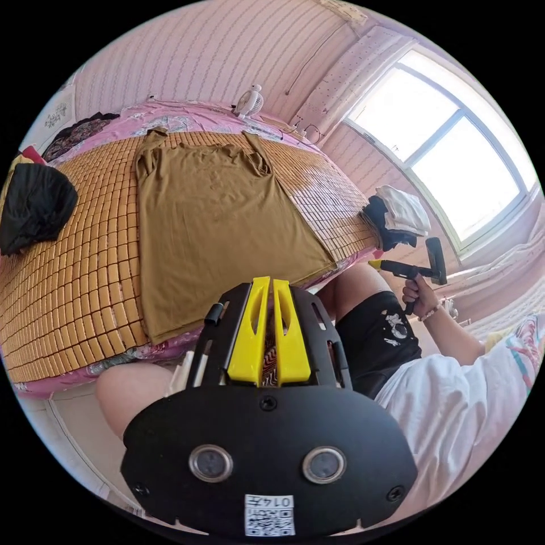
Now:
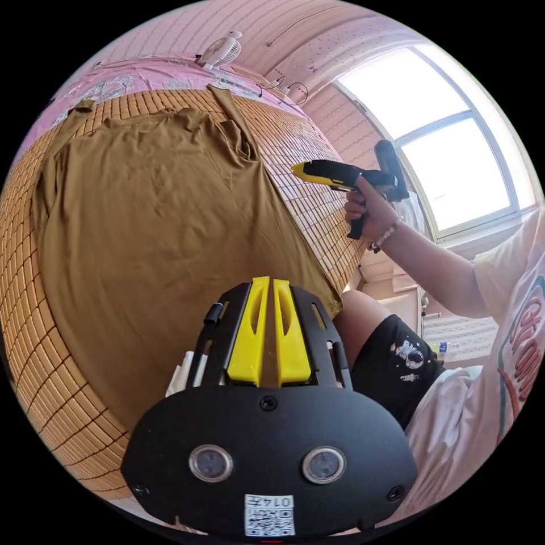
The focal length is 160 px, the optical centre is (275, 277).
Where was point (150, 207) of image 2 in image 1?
[209, 185]
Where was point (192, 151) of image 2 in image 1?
[233, 167]
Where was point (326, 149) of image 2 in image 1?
[337, 175]
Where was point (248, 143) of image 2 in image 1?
[266, 165]
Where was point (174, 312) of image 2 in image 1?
[211, 224]
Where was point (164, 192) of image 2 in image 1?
[217, 181]
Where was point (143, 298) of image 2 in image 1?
[197, 215]
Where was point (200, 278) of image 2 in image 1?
[229, 215]
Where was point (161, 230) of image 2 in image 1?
[213, 194]
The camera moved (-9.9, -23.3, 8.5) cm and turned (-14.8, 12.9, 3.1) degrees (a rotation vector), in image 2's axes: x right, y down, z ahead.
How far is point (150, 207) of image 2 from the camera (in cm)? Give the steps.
In image 1: (209, 185)
Lens distortion: too large to triangulate
Depth ~ 17.3 cm
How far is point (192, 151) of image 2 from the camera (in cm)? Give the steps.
In image 1: (233, 167)
Lens distortion: too large to triangulate
Depth ~ 23.0 cm
